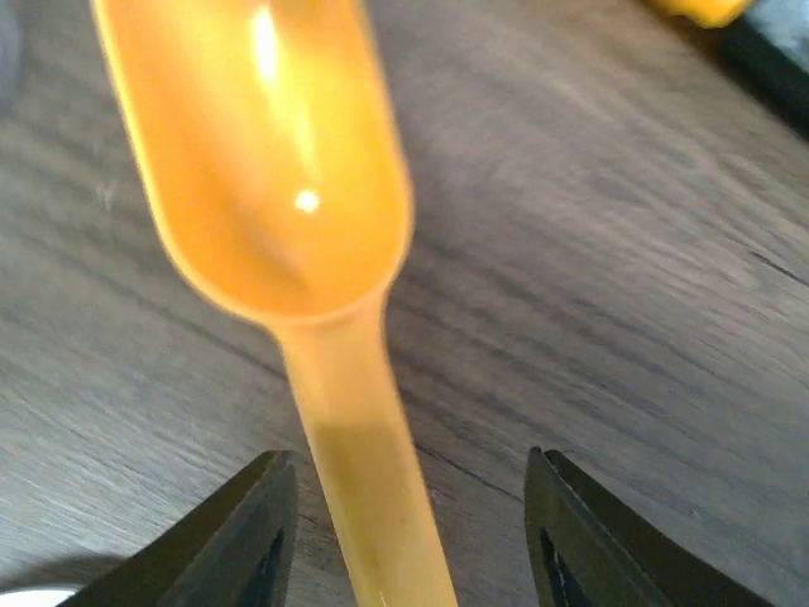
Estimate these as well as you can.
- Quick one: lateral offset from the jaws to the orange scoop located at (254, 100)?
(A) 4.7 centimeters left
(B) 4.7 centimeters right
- (A)
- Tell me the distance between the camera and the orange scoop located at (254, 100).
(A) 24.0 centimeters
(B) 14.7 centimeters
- (B)
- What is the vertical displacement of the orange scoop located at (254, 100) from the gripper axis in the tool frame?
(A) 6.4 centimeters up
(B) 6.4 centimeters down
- (A)
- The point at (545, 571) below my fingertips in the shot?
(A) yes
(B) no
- (A)
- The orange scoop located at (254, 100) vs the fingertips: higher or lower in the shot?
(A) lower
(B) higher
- (B)
